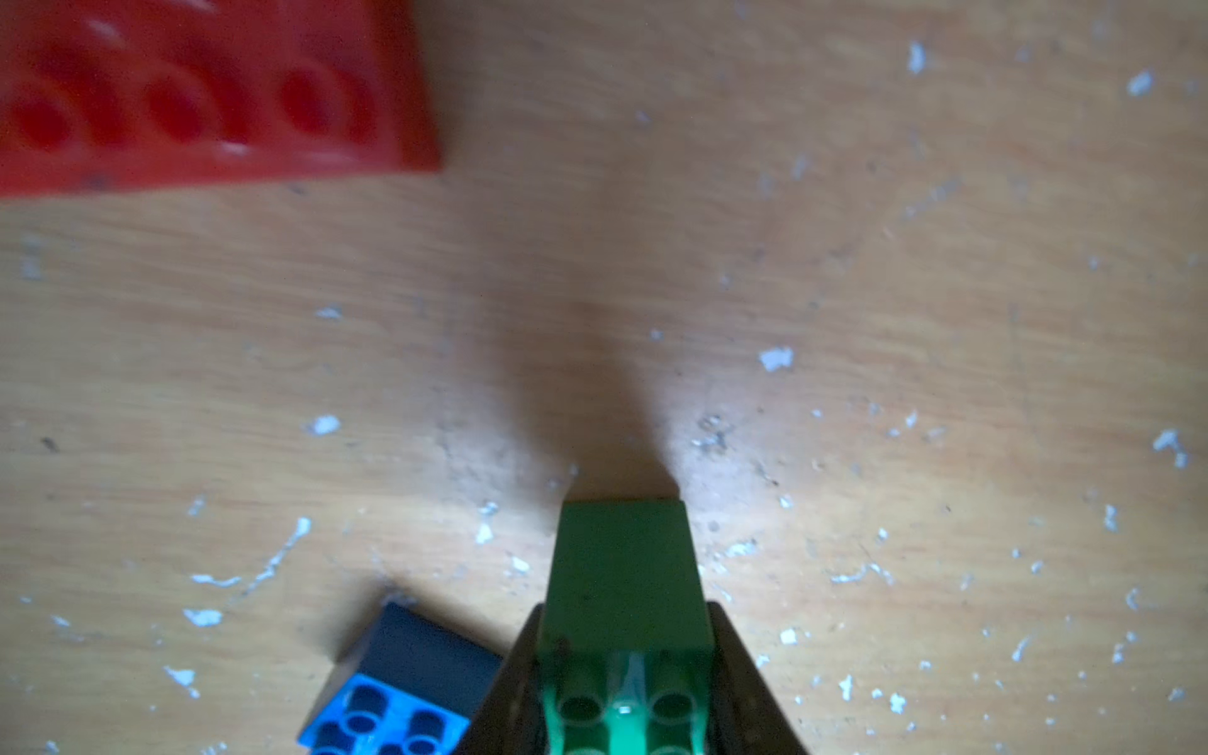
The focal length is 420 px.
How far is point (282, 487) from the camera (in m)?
0.10
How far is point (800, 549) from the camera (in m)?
0.12
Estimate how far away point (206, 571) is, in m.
0.10
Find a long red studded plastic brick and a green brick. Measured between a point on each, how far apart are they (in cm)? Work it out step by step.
Long red studded plastic brick: at (153, 92), depth ≈ 5.4 cm
Green brick: at (626, 630), depth ≈ 7.3 cm
Gap in the image plane ≈ 9.6 cm
Depth gap = 7.3 - 5.4 = 1.9 cm
Total distance = √(gap in the image plane² + depth gap²) = √(9.6² + 1.9²) = 9.8 cm
